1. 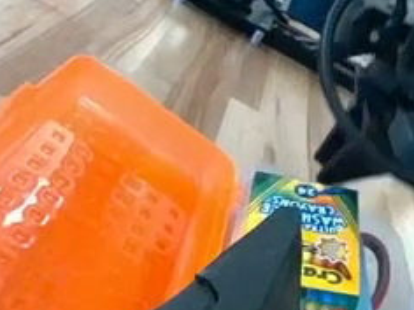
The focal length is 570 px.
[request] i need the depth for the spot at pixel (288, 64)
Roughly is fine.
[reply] 748mm
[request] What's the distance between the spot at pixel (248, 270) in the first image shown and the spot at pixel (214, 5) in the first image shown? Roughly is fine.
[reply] 696mm
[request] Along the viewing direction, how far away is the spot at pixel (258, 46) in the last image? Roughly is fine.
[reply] 748mm
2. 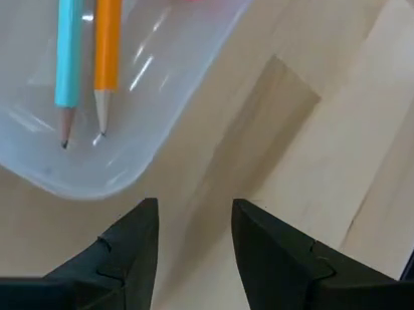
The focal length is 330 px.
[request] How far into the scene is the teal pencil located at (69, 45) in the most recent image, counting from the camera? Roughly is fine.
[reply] 95mm
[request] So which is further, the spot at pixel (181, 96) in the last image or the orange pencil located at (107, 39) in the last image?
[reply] the spot at pixel (181, 96) in the last image
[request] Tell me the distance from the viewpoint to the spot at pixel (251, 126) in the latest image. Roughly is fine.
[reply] 137mm
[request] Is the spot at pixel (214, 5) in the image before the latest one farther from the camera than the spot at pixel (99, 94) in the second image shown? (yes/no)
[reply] yes
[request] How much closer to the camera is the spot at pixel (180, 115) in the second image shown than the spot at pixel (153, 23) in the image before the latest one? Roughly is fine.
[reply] 523mm
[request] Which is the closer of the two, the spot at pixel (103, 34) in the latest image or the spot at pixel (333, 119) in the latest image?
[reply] the spot at pixel (103, 34) in the latest image
